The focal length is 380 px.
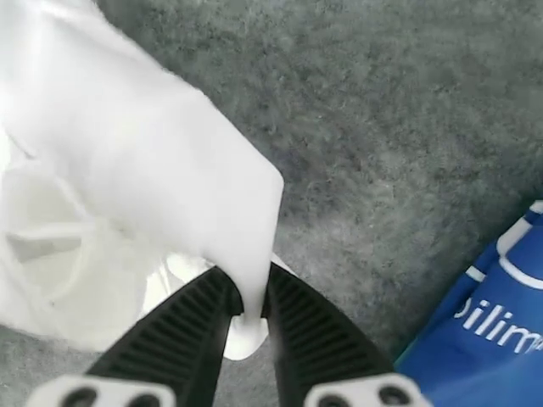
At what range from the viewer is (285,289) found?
0.116m

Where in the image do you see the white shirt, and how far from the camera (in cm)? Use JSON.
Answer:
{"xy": [153, 170], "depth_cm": 13.2}

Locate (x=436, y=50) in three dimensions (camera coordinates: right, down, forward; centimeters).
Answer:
(7.6, -7.4, 18.5)

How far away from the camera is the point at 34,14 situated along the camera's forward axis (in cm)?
14.7

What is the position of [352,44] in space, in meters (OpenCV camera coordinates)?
(0.035, -0.077, 0.184)

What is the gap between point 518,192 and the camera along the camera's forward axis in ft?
0.687

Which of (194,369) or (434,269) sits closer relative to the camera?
(194,369)

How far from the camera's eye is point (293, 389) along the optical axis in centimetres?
8.0

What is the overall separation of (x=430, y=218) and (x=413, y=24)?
101mm

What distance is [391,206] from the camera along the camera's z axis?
212mm

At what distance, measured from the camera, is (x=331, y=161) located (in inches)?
7.99

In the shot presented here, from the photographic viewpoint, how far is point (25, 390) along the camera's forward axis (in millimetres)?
256

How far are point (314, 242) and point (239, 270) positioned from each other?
99 millimetres

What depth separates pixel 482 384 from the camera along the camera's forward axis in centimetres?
20.5

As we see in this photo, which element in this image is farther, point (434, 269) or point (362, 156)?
point (434, 269)

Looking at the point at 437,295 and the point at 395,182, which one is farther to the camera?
the point at 437,295

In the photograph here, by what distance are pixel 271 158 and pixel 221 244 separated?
0.278ft

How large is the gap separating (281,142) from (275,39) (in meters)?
0.049
